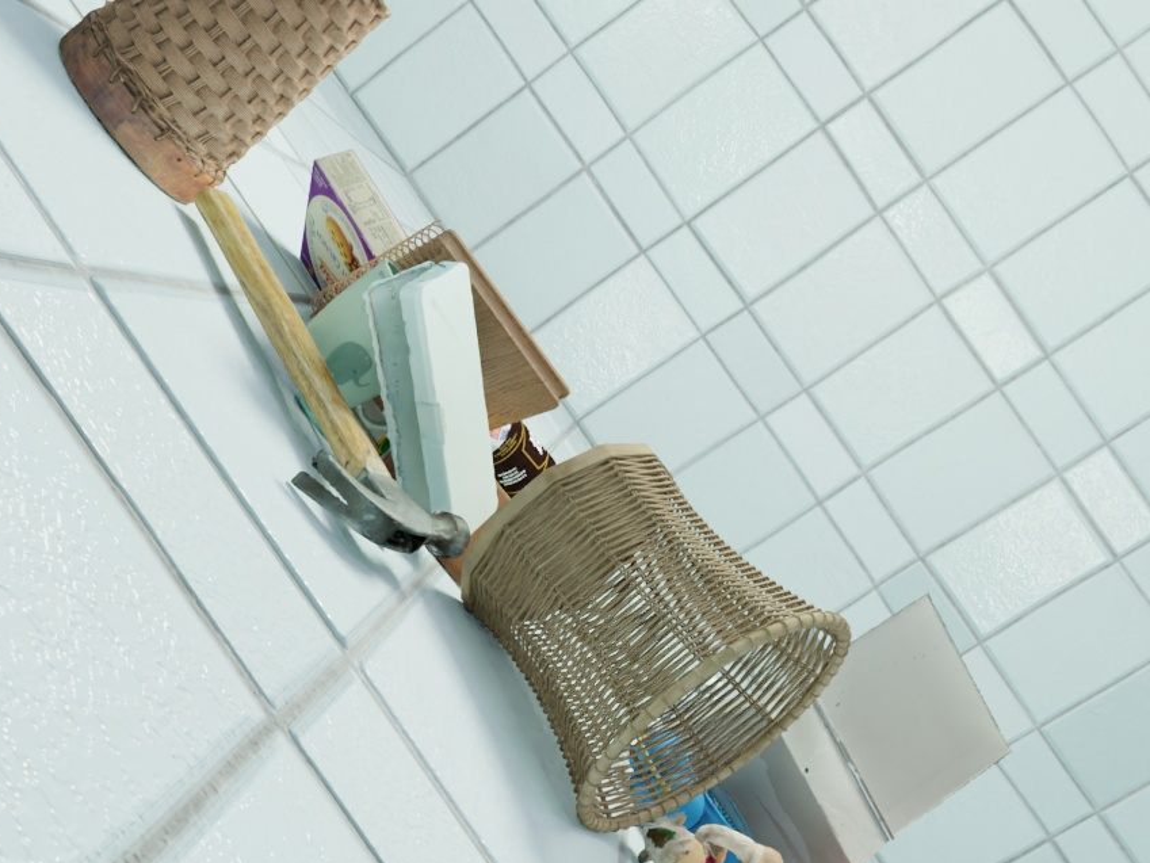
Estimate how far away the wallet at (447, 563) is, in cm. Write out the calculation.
Opposite edges: (390, 457), (459, 583)
Real size ≈ 11.1 cm
Apparent size = √((459 − 390)² + (583 − 457)²) = 144 px
Focal length ≈ 1240 px
Distance = focal length × real size / apparent size = 1240 × 11.1 / 144 = 95.6 cm
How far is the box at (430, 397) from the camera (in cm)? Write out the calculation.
Opposite edges: (425, 263), (473, 531)
Real size ≈ 19.4 cm
Apparent size = √((473 − 425)² + (531 − 263)²) = 272 px
Distance = focal length × real size / apparent size = 1240 × 19.4 / 272 = 88.4 cm
